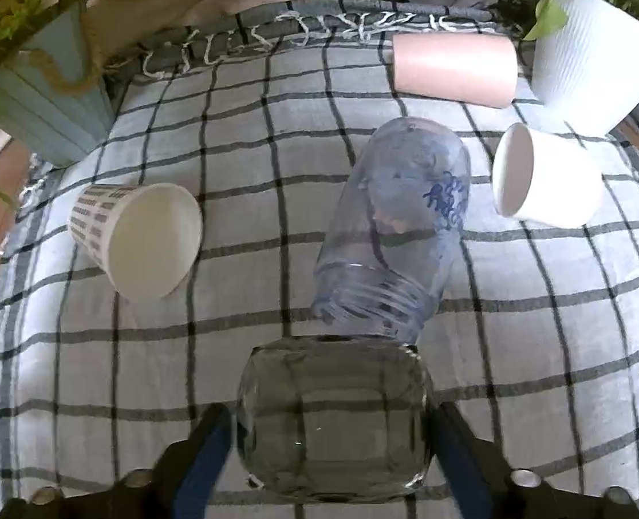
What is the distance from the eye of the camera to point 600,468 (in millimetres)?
139

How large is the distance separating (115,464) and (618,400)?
33.6cm

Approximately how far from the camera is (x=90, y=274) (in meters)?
0.237

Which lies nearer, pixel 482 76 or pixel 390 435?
pixel 390 435

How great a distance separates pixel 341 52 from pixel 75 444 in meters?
0.436

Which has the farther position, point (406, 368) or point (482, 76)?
point (482, 76)

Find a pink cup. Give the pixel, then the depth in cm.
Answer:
[452,69], 25.7 cm

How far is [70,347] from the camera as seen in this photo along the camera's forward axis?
0.208m

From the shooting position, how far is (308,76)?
0.326 metres

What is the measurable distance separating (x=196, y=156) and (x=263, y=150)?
60 mm

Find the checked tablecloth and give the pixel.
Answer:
(584, 381)

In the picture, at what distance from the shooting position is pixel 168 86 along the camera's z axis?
0.354 m

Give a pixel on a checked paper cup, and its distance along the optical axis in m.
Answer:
[137,232], 0.182 m

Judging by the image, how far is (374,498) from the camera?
0.277ft

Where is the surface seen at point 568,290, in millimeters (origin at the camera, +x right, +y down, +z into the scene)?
(172, 15, 199)

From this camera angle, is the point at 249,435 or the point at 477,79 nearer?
the point at 249,435

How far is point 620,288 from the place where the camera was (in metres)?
0.195

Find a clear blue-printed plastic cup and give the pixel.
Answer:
(401,226)

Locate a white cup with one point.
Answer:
[538,181]

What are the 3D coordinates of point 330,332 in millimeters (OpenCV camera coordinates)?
(6, 41, 199)

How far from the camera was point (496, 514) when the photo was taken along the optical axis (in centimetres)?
5.2

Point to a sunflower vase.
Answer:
(46, 95)

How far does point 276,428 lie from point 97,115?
37.3 cm
